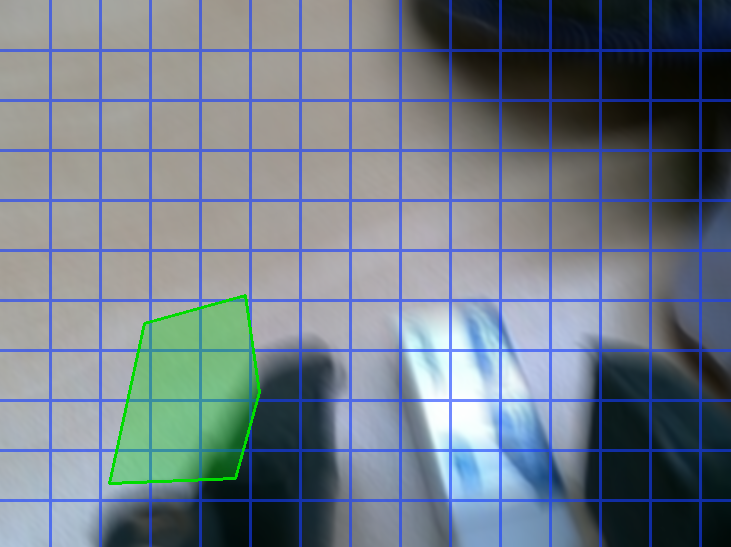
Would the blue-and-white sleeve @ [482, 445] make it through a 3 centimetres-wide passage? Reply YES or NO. YES
